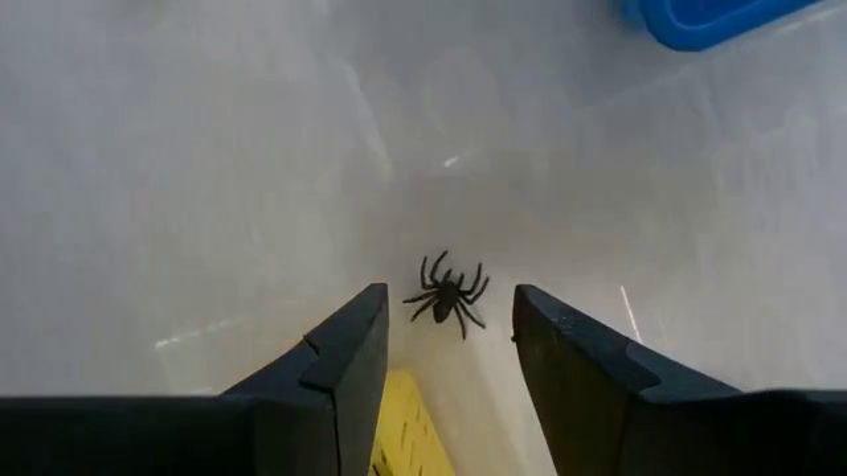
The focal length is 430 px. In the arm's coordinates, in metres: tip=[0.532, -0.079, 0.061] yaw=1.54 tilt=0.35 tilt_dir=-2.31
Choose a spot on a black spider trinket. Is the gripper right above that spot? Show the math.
Black spider trinket: pixel (447, 294)
Where the gripper would land: (487, 267)
Error right in the image: about -0.015 m
Error up in the image: about -0.011 m
Image right, in the arm's axes = (cos(yaw), sin(yaw)) = (cos(1.54), sin(1.54)) = (0.031, 1.000)
Image up, in the arm's axes = (-sin(yaw), cos(yaw)) = (-1.000, 0.031)
Move = error right * image right + error up * image up = -0.015 * (0.031, 1.000) + (-0.011) * (-1.000, 0.031) = (0.011, -0.015) m
Target = tip + move = (0.532, -0.079) + (0.011, -0.015) = (0.543, -0.094) m
Distance to move = sqrt(0.011^2 + (-0.015)^2) = 0.019 m
Lined up (within 0.02 m)? 0.019 < 0.02, so yes
